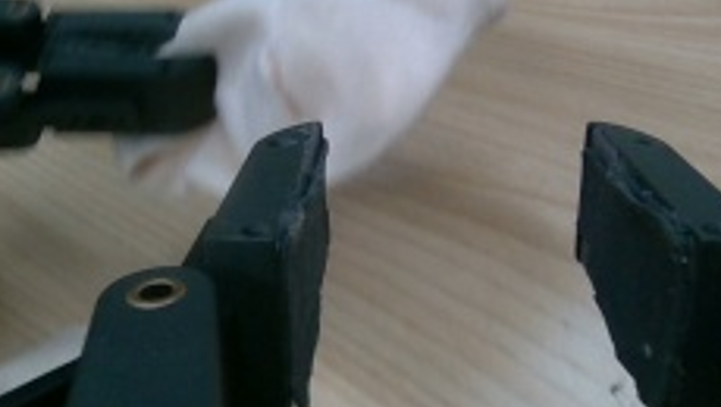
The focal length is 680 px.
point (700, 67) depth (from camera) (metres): 0.21
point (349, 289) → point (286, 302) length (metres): 0.14
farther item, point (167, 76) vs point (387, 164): point (387, 164)
